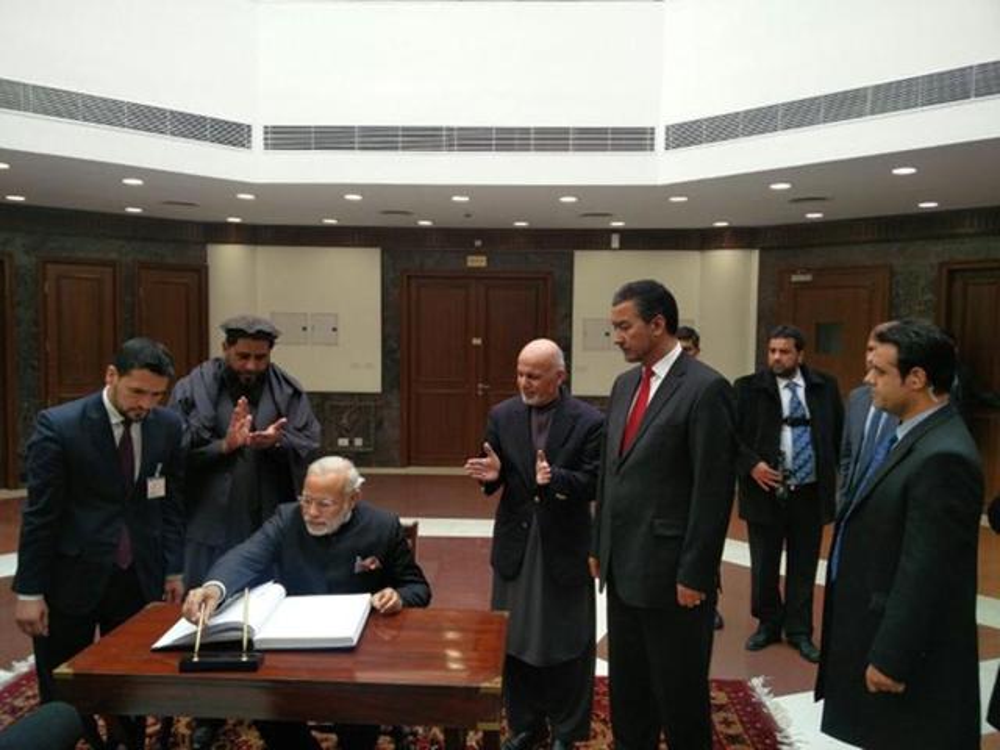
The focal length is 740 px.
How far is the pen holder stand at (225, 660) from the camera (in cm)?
170.7
